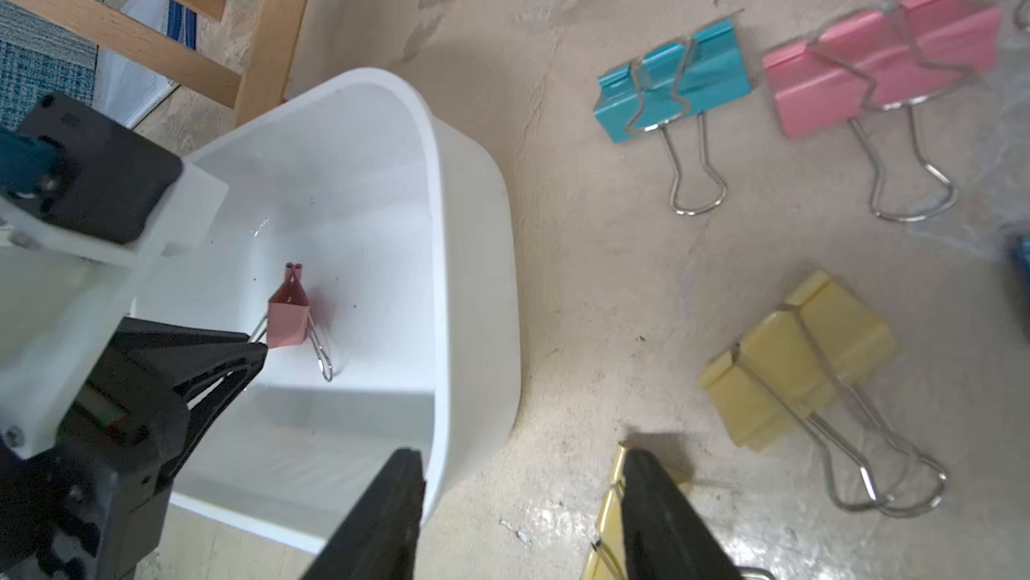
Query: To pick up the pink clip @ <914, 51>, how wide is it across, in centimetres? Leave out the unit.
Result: 2.9
